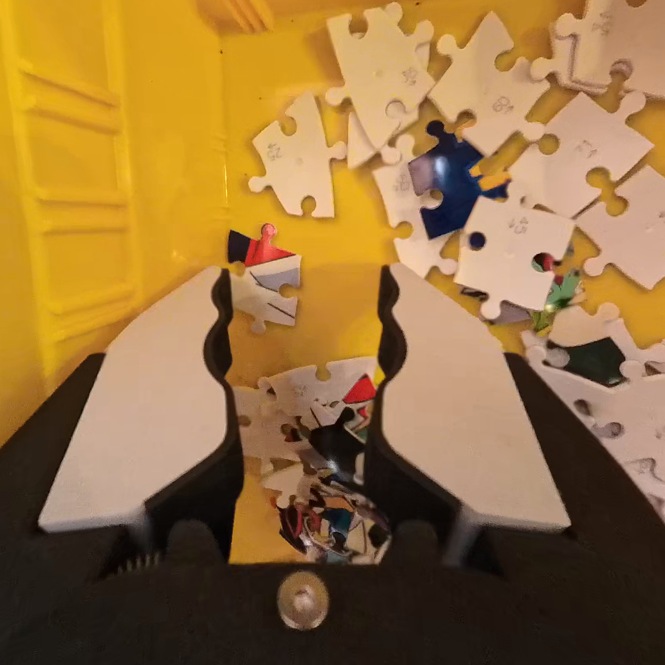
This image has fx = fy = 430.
What distance separates the point at x=513, y=323 from the point at x=107, y=430?
1: 8.5 inches
2: 4.7 inches
2: 4.7 inches
What distance separates the point at x=213, y=477 from the yellow bin @ x=73, y=125?
1: 1.9 inches
2: 3.0 inches
2: 3.0 inches
What distance separates the point at x=513, y=323 from the point at x=339, y=209?
1: 1.2 inches
2: 2.6 inches
2: 2.6 inches
What distance separates the point at x=422, y=293 from the point at x=20, y=17?
1: 4.0 inches
2: 8.2 inches
3: 16.8 inches
1: 4.0 inches
I'd like the distance from the camera to the yellow bin @ x=73, y=125.
1: 1.2 inches
2: 0.7 inches
3: 3.2 inches
4: 2.0 inches
3: 3.2 inches
Between the point at x=513, y=323 and the point at x=107, y=430, which is nearer the lens?
1: the point at x=513, y=323
2: the point at x=107, y=430
2: the point at x=107, y=430
